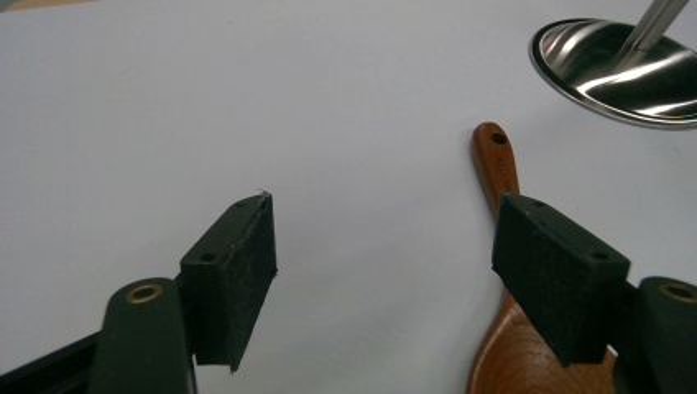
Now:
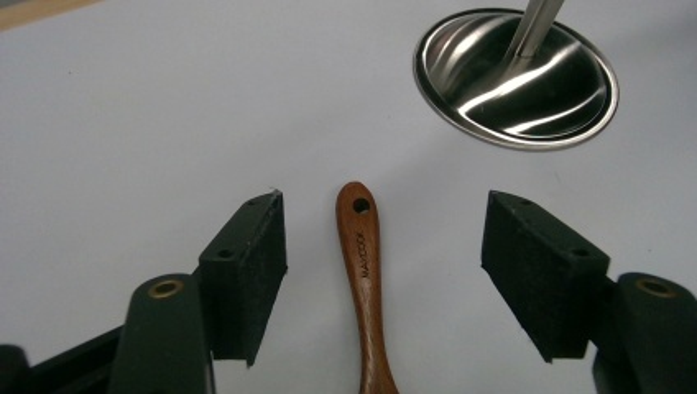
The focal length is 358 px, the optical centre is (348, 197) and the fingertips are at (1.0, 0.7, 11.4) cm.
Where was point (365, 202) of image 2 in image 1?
[503, 137]
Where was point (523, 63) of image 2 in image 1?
[640, 55]
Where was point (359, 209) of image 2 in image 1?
[500, 141]
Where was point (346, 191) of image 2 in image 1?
[484, 127]
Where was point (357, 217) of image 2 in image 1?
[498, 147]
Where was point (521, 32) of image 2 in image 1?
[640, 29]
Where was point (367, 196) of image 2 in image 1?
[502, 133]
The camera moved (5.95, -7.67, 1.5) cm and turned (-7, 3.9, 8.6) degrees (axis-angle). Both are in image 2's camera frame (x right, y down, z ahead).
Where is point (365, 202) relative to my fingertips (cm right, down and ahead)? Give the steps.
Match in image 1: (503, 137)
Lens distortion: small
Without the rotation = (503, 137) rotated by (7, -3.9, -8.6) degrees = (465, 72)
Shift in y = 72 − 202 = -130 px
Pixels from centre = 72 − 197 = -125 px
Depth = (focal length × move down − pixels from centre × move ahead) ÷ shift = (358 × (-7.67) − (-125) × 1.5) ÷ (-130) = (-2745.86 − (-187.5)) ÷ (-130) = -2558.36 ÷ (-130) = 19.7 cm
Right of the camera = (x − centre x) × depth ÷ focal length = (365 − 348) × 19.7 ÷ 358 = 0.9 cm
Down from the camera = (y − centre y) × depth ÷ focal length = (202 − 197) × 19.7 ÷ 358 = 0.3 cm
From the fingertips = (right, down, depth) − fingertips = (0.9, 0.3, 19.7) − (1.0, 0.7, 11.4) = (-0.1, -0.4, 8.3) cm
If I closed now, would that point be between the fingertips? no
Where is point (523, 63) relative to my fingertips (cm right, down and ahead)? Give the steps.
Match in image 1: (640, 55)
Lens distortion: small
Without the rotation = (640, 55) rotated by (7, -3.9, -8.6) degrees = (591, -31)
Shift in y = -31 − 63 = -94 px
Pixels from centre = -31 − 197 = -228 px
Depth = (focal length × move down − pixels from centre × move ahead) ÷ shift = (358 × (-7.67) − (-228) × 1.5) ÷ (-94) = (-2745.86 − (-342)) ÷ (-94) = -2403.86 ÷ (-94) = 25.6 cm
Right of the camera = (x − centre x) × depth ÷ focal length = (523 − 348) × 25.6 ÷ 358 = 12.5 cm
Down from the camera = (y − centre y) × depth ÷ focal length = (63 − 197) × 25.6 ÷ 358 = -9.6 cm
From the fingertips = (right, down, depth) − fingertips = (12.5, -9.6, 25.6) − (1.0, 0.7, 11.4) = (11.5, -10.3, 14.2) cm
If I closed now, would that point be between the fingertips? no
